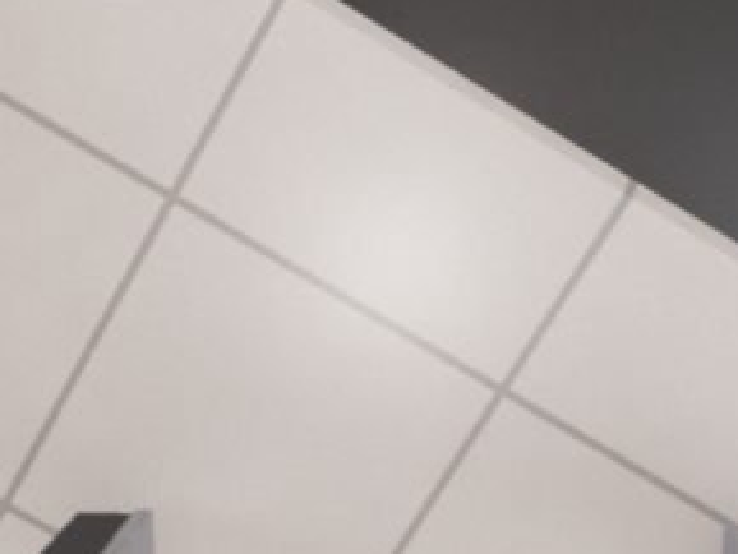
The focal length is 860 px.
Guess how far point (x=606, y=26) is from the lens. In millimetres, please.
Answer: 900mm
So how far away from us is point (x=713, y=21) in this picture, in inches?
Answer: 35.0in
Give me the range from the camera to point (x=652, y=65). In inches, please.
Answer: 35.6in
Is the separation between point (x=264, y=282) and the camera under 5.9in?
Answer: yep
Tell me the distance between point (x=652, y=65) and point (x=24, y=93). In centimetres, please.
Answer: 88.9cm
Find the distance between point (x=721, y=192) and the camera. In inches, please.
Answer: 36.4in
